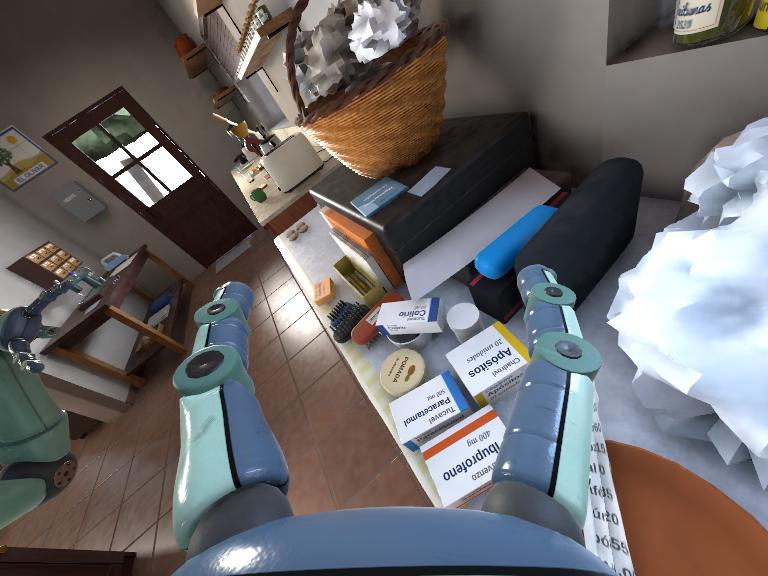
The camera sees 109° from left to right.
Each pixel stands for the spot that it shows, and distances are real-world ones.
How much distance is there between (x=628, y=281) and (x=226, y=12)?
225.3 centimetres

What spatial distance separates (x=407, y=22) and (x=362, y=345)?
541mm

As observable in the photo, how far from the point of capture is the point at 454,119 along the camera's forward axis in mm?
700

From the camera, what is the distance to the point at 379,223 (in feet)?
1.713

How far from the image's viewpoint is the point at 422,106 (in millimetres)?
516

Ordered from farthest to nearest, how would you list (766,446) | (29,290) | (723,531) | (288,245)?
(29,290)
(288,245)
(723,531)
(766,446)

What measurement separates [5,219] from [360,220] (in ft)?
14.729

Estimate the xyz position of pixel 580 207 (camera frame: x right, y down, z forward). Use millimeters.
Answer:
(248, -102, 347)

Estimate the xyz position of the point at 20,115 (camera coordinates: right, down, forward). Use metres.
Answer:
(-3.782, -1.795, 2.858)

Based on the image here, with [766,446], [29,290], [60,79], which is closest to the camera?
[766,446]

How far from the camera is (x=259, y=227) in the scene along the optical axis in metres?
4.411

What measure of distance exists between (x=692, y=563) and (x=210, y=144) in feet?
15.854

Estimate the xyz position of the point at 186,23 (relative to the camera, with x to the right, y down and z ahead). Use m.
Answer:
(-1.857, -2.486, 2.582)

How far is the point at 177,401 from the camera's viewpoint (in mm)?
2251

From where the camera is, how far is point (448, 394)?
0.386m

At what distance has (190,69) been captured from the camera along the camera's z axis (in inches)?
114.36

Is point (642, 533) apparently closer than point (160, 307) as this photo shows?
Yes

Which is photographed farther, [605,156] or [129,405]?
[129,405]

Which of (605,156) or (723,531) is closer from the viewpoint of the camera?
(723,531)

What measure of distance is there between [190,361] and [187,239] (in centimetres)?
491.2

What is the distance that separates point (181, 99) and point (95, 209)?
1707 mm

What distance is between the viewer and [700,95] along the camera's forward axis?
1.199 ft

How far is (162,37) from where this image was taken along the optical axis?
310.2 cm
